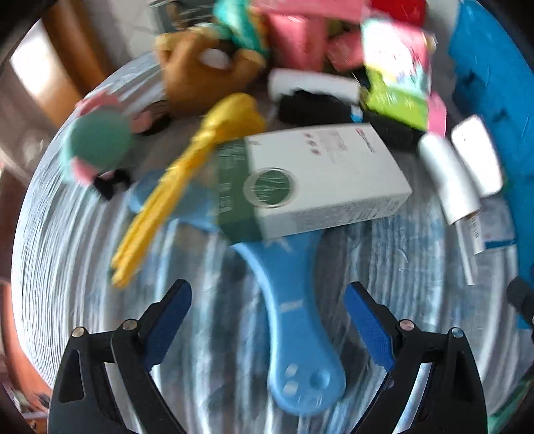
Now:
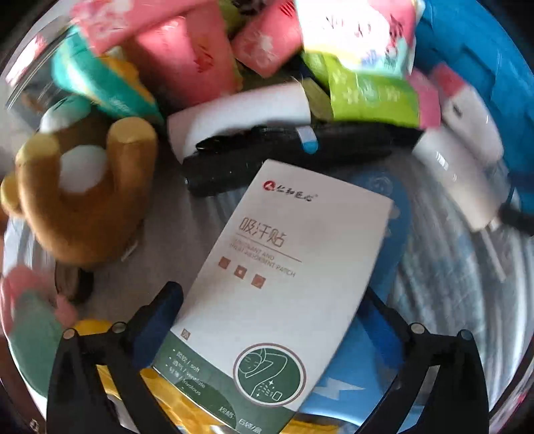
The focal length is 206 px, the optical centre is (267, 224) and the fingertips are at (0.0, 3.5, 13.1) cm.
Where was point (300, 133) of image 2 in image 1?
[353, 108]
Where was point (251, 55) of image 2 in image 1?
[334, 55]
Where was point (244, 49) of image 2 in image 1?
[331, 50]
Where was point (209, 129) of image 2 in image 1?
[298, 84]
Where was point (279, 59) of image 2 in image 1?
[351, 65]
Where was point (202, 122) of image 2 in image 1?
[296, 79]
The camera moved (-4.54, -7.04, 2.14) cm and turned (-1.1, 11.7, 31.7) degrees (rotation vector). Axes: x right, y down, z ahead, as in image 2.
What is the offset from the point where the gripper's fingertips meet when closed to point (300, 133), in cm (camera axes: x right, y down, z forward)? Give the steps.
Same point in image 1: (353, 108)
Lens distortion: large, but it mostly cancels out here
With the camera's turn undone = (353, 108) rotated by (1.1, -11.7, -31.7) degrees = (238, 90)
Disparity in x = 238 - 300 = -62 px
Pixels from centre = 238 - 267 = -29 px
Depth = (focal length × move right - pixels from centre × move ahead) / disparity = (206 × (-4.54) - (-29) × 2.14) / (-62) = (-935.24 - (-62.06)) / (-62) = -873.18 / (-62) = 14.1 cm
Right of the camera ≈ 2.5 cm
Down from the camera ≈ -6.8 cm
Offset = (right, down, depth) - fingertips = (2.5, -6.8, 14.1) - (0.0, 3.5, 13.1) = (2.5, -10.3, 1.0) cm
Is that point where the fingertips would close? no
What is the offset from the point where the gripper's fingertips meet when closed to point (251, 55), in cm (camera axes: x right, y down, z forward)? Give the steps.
Same point in image 1: (334, 55)
Lens distortion: too large to triangulate
Depth ≈ 15.7 cm
Right of the camera ≈ -1.6 cm
Down from the camera ≈ -17.2 cm
Offset = (right, down, depth) - fingertips = (-1.6, -17.2, 15.7) - (0.0, 3.5, 13.1) = (-1.6, -20.7, 2.6) cm
Is that point where the fingertips would close? no
